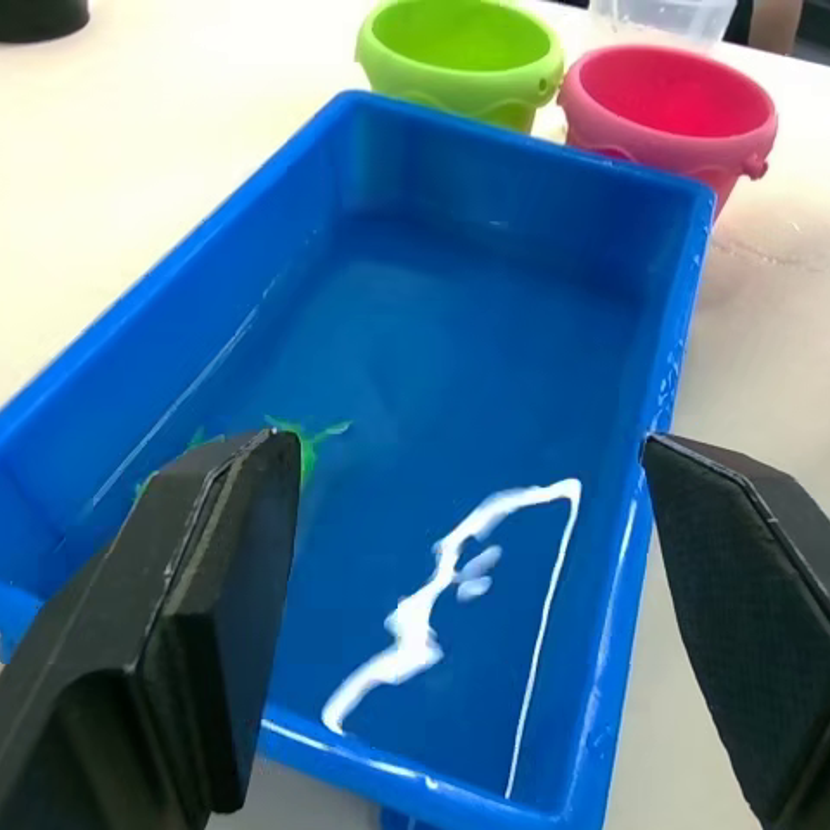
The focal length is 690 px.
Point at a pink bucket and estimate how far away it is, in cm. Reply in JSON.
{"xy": [673, 111], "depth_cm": 39.3}
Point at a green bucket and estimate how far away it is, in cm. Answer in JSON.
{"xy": [450, 73], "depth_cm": 32.7}
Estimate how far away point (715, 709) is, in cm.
7.7
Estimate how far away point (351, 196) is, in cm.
34.8
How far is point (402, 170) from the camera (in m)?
0.339
